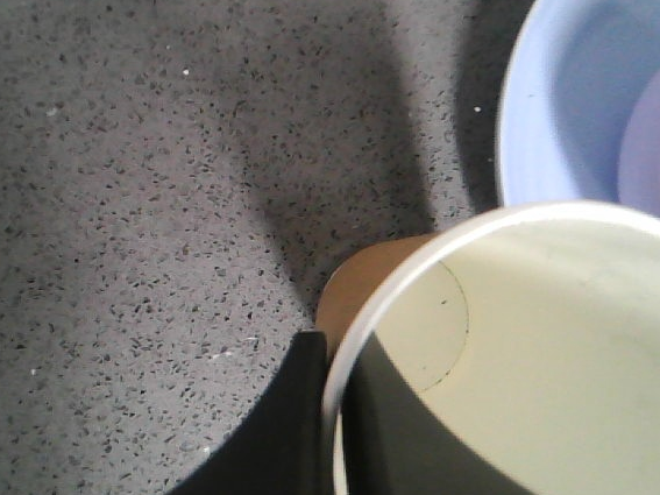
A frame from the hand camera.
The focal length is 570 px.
<question>Determine whether the surface at (89, 426) or the surface at (420, 431) is closer to the camera.</question>
<answer>surface at (420, 431)</answer>
<question>Which object lies further away from the lens, the surface at (260, 481) or the surface at (563, 408)?</question>
<answer>surface at (563, 408)</answer>
<question>i need the depth for the surface at (286, 240)
I need it in m.</question>
<answer>0.228</answer>
<question>Give the depth of the surface at (279, 458) relative to the camera. I need it in m.</question>
<answer>0.074</answer>
<question>How far do you reckon the surface at (260, 481) is from the surface at (420, 431), in m?</question>
<answer>0.024</answer>
<question>Length of the straight line joining the surface at (89, 426) and the surface at (286, 240), in m?</question>
<answer>0.099</answer>
<question>Determine whether the surface at (583, 121) is located at a distance greater than 0.1 m from the camera. True or false?</question>
<answer>true</answer>
